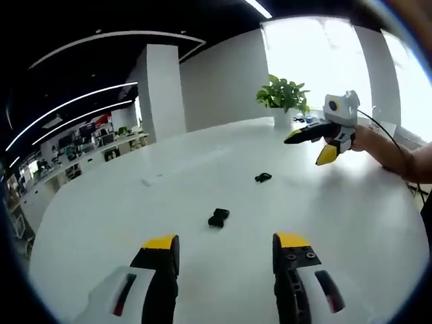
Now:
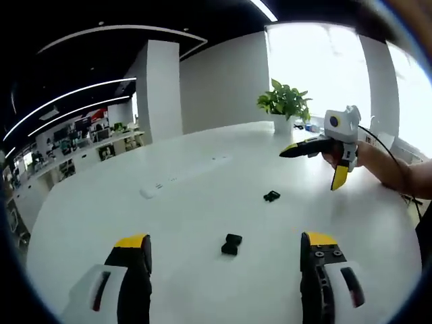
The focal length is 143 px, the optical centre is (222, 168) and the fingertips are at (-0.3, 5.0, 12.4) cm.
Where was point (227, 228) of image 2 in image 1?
[217, 205]
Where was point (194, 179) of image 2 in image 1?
[192, 168]
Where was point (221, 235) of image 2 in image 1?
[210, 211]
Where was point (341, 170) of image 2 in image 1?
[329, 149]
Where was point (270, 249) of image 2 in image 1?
[257, 224]
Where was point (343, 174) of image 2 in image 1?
[332, 153]
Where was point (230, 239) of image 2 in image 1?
[218, 214]
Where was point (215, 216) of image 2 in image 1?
[207, 196]
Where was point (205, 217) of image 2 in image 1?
[198, 196]
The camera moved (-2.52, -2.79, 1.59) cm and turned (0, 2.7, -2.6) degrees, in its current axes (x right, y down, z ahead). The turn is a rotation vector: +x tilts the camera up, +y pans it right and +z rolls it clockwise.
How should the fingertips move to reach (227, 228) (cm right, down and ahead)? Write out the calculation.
Match in image 1: (217, 205)
Lens distortion: too large to triangulate
Estimated depth ≈ 18.2 cm
Right of the camera ≈ 0.7 cm
Down from the camera ≈ 8.1 cm
From the fingertips = (right, down, depth) − fingertips = (0.7, 8.1, 18.2) − (-0.3, 5.0, 12.4) = (1.0, 3.1, 5.8) cm
Between the fingers? no
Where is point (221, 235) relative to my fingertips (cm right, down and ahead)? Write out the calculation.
Match in image 1: (210, 211)
Lens distortion: too large to triangulate
Estimated depth ≈ 17.2 cm
Right of the camera ≈ -0.2 cm
Down from the camera ≈ 8.6 cm
From the fingertips = (right, down, depth) − fingertips = (-0.2, 8.6, 17.2) − (-0.3, 5.0, 12.4) = (0.1, 3.6, 4.8) cm
Between the fingers? no
